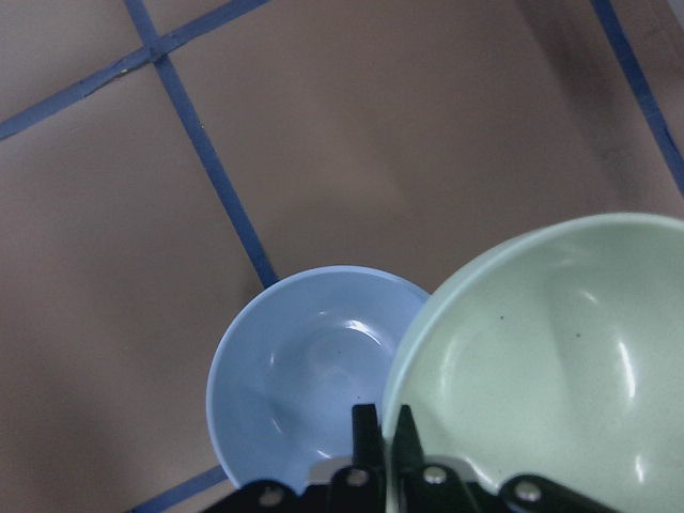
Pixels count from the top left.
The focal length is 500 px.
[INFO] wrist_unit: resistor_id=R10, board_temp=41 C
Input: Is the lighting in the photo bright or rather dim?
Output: The lighting is rather dim, with a few soft highlights on the shiny surfaces.
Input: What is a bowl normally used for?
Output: A bowl is normally used for holding or serving food.
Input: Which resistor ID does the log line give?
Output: R10
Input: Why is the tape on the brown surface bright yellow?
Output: The tape on the brown surface is actually blue, not yellow.
Input: how about the point at column 257, row 496, is it farther than 20 centimetres from the camera
Output: no
Input: How far from the camera would you say the blue bowl seen at column 310, row 362 is?
Output: The z-distance from the camera to the blue bowl seen at column 310, row 362 is 28.1 centimetres.
